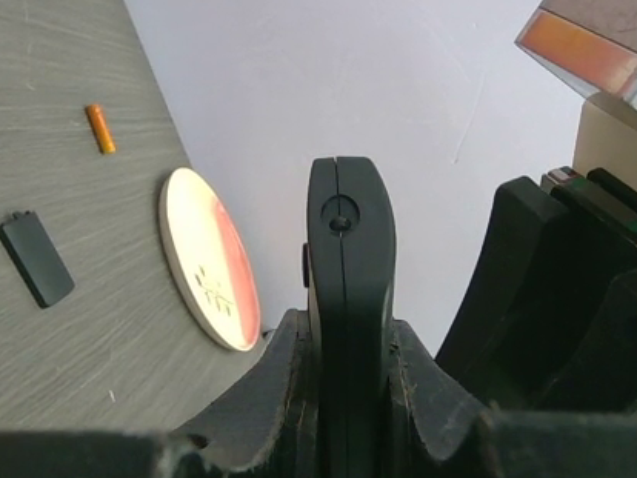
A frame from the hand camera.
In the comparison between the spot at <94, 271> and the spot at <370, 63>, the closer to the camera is the spot at <94, 271>.
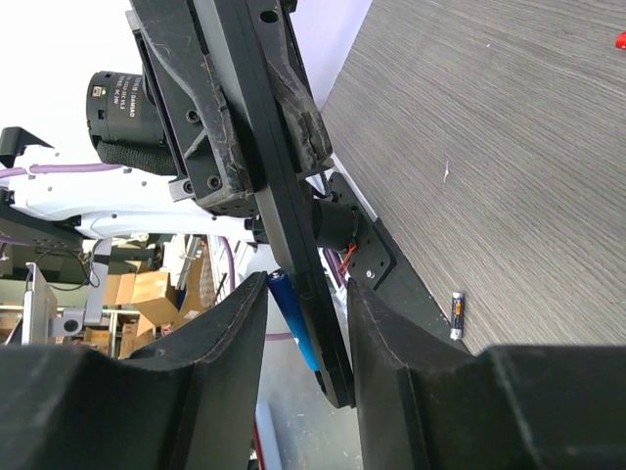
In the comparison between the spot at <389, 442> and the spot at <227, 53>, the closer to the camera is the spot at <389, 442>.
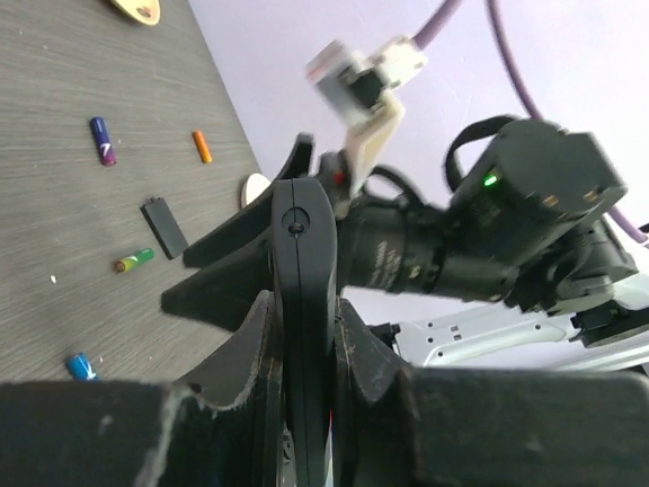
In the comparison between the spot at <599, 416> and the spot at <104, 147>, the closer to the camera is the spot at <599, 416>.
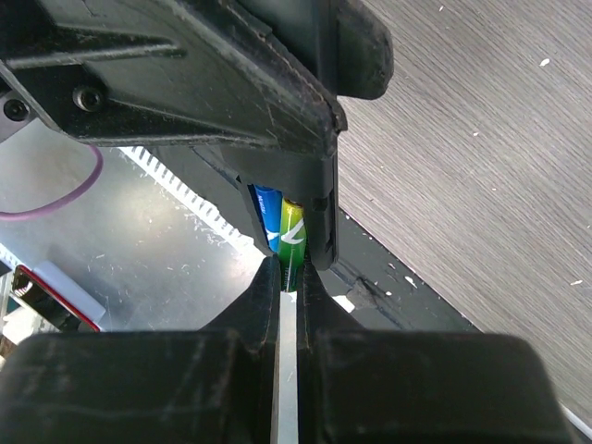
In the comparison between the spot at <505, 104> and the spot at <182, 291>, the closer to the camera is the spot at <505, 104>.
